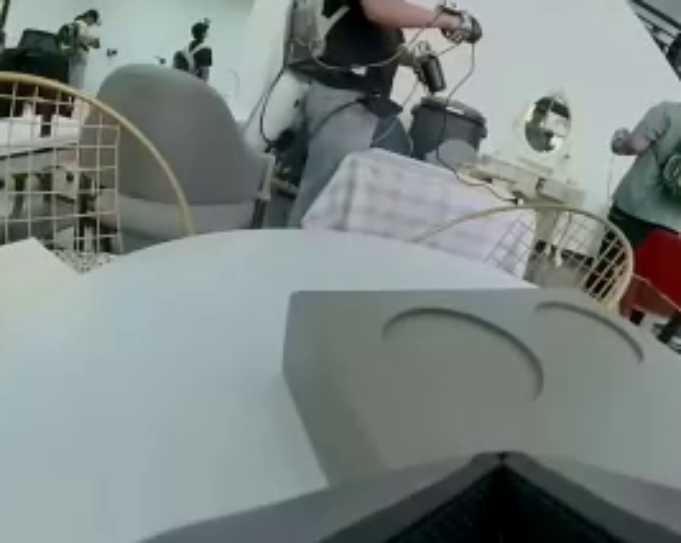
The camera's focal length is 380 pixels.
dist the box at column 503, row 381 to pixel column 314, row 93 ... 1389 mm
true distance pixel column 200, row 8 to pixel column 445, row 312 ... 6969 mm
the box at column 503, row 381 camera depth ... 156 mm
